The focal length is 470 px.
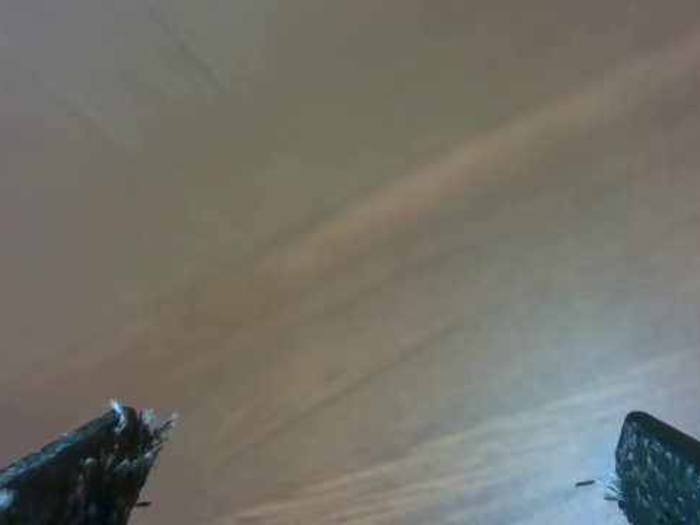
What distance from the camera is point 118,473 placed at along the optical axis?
0.276ft

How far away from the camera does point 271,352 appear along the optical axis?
66.6 centimetres

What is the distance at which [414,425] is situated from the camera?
0.502m

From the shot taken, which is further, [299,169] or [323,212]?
[323,212]

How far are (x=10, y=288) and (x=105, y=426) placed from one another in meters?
0.844

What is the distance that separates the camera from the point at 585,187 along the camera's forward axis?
0.535m

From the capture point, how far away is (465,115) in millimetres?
625

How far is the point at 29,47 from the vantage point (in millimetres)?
508

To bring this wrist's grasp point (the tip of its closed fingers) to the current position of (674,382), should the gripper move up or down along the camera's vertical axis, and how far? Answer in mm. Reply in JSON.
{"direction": "down", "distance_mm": 72}

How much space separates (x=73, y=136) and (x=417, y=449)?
538 mm

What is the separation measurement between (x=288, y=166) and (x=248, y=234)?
5.63 inches

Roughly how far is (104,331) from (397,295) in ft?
1.923

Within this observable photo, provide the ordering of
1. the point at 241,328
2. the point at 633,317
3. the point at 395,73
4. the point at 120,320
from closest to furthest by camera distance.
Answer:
the point at 633,317
the point at 395,73
the point at 241,328
the point at 120,320

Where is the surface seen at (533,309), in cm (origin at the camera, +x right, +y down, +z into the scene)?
(19.8, 5.1, 49.5)

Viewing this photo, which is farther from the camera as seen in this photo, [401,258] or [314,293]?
[314,293]

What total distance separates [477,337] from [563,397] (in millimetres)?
111

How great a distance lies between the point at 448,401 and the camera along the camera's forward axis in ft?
1.625

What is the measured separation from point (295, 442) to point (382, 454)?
0.120 m

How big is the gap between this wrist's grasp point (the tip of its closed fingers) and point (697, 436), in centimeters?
40.3

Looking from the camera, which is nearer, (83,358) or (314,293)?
(314,293)

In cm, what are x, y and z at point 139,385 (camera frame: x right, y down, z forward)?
(-33.4, 19.6, 78.2)

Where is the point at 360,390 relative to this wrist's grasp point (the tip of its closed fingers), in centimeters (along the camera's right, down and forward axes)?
(0.6, 11.6, 46.5)

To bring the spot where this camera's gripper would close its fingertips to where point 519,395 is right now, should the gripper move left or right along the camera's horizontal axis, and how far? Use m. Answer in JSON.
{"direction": "right", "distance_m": 0.161}

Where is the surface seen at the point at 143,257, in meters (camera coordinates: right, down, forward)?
(-0.318, -0.008, 0.760)

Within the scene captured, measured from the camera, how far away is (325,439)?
0.550 meters

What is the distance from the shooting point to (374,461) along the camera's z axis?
1.660 feet

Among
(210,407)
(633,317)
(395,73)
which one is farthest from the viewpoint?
(210,407)
